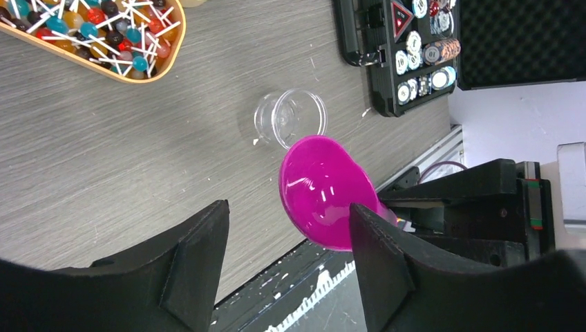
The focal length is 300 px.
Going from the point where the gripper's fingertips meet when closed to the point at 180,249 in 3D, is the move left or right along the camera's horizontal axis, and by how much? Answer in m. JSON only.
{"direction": "left", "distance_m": 0.029}

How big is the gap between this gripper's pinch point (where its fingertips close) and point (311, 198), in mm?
43

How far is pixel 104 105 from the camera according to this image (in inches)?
12.25

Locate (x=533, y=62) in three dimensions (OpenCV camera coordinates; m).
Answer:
(0.439, -0.192, 0.537)

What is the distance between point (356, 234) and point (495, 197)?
12.5cm

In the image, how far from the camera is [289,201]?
0.180 m

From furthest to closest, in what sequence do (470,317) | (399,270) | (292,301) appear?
(292,301) → (399,270) → (470,317)

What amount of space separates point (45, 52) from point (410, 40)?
0.496 meters

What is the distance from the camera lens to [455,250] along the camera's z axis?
20.0 centimetres

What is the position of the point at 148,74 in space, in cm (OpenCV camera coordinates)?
(-14.9, -9.6, 30.6)

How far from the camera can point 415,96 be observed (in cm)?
55.5

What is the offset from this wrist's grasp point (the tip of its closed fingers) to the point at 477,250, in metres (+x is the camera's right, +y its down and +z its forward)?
(0.119, 0.034, 0.038)

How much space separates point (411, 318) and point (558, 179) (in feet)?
0.540

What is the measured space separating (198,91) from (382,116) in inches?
14.11

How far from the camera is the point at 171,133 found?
0.355 m

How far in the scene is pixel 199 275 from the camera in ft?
0.327

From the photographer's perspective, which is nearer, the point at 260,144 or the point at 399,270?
the point at 399,270

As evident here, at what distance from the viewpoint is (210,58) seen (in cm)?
36.8

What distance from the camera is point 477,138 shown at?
0.752 metres

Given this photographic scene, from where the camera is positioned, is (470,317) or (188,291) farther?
(188,291)

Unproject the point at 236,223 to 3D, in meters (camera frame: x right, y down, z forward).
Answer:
(-0.080, 0.079, 0.427)

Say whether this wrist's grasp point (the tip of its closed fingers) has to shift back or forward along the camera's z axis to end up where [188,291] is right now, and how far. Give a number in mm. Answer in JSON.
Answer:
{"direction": "back", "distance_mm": 60}

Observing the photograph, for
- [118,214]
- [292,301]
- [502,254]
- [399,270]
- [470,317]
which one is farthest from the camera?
[292,301]

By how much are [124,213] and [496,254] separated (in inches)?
13.90

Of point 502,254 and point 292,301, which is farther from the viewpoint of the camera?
point 292,301

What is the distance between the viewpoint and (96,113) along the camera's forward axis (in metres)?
0.308

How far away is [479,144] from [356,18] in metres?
0.501
